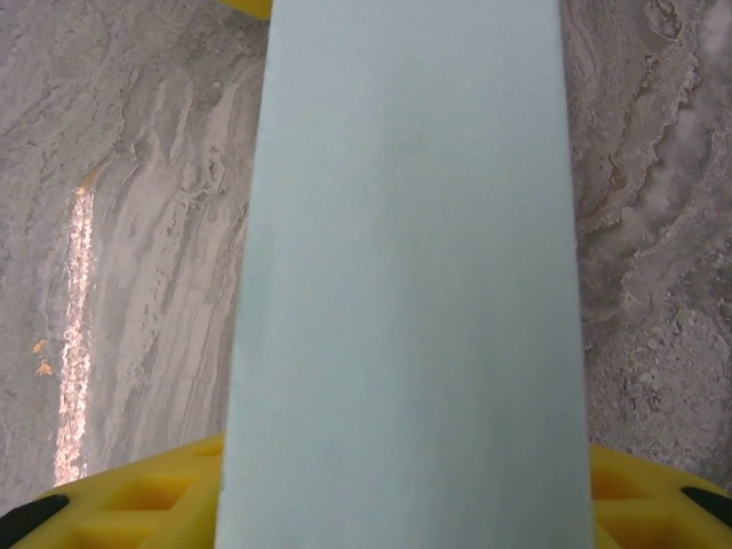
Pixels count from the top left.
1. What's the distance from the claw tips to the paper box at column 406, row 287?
49 millimeters, roughly.
